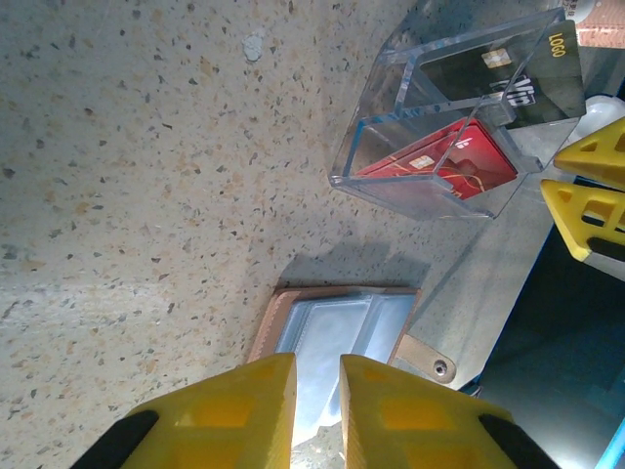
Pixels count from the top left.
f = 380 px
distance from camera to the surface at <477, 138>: 16 cm
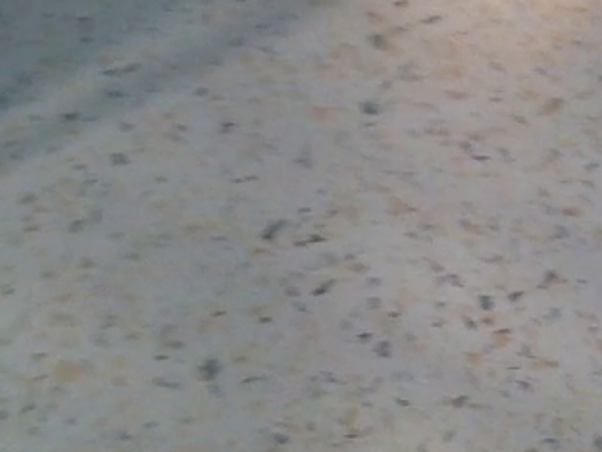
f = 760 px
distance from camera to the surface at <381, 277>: 16 cm
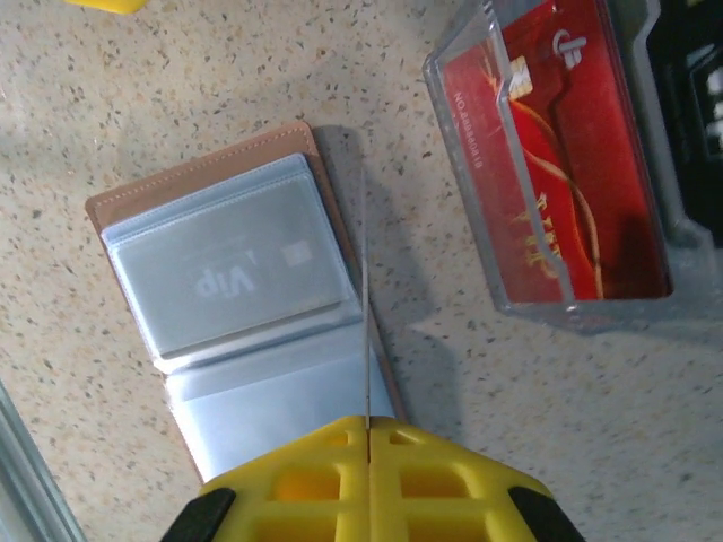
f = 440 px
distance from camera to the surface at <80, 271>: 20 cm
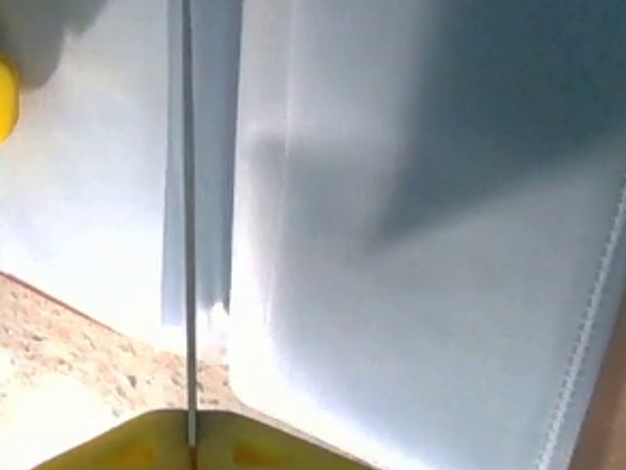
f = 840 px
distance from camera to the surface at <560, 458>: 14 cm
